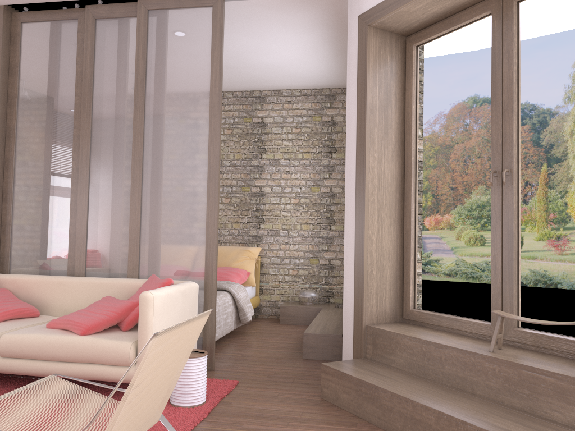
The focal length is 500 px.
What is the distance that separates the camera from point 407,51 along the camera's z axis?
13.0 ft

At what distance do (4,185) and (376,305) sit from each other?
3585mm

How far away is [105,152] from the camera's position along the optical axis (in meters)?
4.48

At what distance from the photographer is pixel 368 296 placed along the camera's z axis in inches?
147

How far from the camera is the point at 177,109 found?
14.2 feet

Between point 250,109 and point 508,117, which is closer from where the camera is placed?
point 508,117

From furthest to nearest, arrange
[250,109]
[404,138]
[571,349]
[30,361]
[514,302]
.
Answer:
[250,109], [404,138], [30,361], [514,302], [571,349]

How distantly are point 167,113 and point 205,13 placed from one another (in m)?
0.93

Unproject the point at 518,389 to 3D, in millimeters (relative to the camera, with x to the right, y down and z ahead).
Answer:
(1219, 919, 2633)

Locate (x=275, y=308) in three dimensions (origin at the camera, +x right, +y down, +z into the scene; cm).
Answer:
(-16, 131, 695)

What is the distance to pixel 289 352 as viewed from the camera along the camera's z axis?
487cm

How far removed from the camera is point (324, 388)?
3467mm

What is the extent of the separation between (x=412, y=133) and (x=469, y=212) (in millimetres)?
826

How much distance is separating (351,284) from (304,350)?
3.52 ft

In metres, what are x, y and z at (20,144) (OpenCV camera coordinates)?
(-2.51, -0.67, 4.69)

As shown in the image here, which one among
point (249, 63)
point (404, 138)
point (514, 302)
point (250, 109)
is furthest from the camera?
point (250, 109)

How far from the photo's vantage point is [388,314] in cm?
383

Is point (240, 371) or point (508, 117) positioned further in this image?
point (240, 371)

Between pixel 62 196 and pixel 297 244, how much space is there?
3.29m

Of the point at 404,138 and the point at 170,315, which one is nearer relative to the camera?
the point at 170,315

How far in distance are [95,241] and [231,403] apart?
6.67ft

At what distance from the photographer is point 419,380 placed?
10.3ft

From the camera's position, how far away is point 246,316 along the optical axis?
5.55 meters
